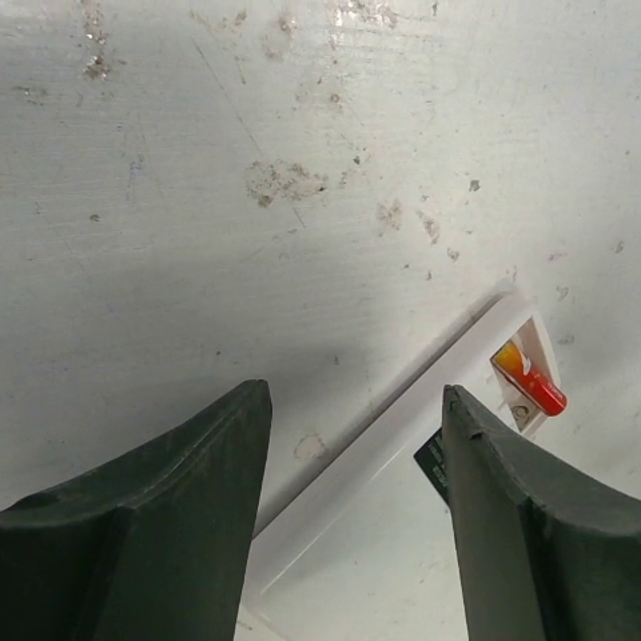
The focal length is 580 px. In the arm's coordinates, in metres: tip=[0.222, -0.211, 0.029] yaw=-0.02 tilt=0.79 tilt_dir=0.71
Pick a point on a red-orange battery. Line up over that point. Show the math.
Red-orange battery: at (521, 373)
Going straight down, the gripper lands at: (310, 362)
Gap right in the picture ≈ 0.074 m
Gap up in the picture ≈ -0.019 m
Picture right, in the arm's axes = (cos(yaw), sin(yaw)) = (cos(-0.02), sin(-0.02)) = (1.000, -0.020)
Picture up, in the arm's axes = (-sin(yaw), cos(yaw)) = (0.020, 1.000)
Move = gap right × picture right + gap up × picture up = 0.074 × (1.000, -0.020) + (-0.019) × (0.020, 1.000) = (0.074, -0.020) m
New position = tip + move = (0.222, -0.211) + (0.074, -0.020) = (0.296, -0.231) m
Length of the move = √(0.074² + (-0.020)²) = 0.077 m
Lined up before the move (within 0.02 m)? 0.077 ≥ 0.02, so no
